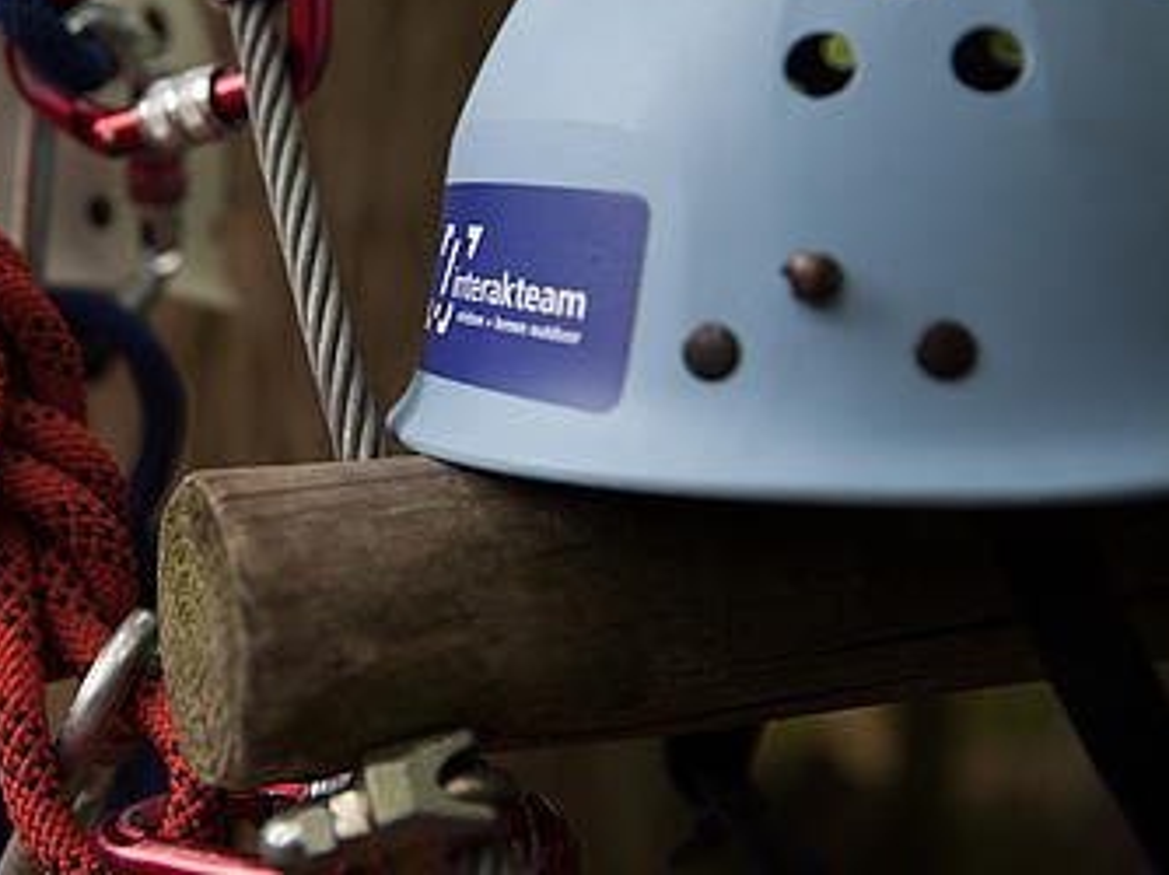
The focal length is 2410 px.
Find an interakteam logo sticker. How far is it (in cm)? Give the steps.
Position in the image: (537, 292)
Endpoints: (505, 393), (572, 190)
Size in the image = sqrt((572 - 505)^2 + (393 - 190)^2) = 214 px
Real size: about 5.2 cm
Distance = focal length * real size / size in the image = 2410 * 5.2 / 214 = 58.6 cm
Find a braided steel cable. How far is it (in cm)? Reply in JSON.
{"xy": [302, 225], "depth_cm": 64.1}
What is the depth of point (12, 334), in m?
0.648
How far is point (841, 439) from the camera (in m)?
0.546
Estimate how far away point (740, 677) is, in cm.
57.0
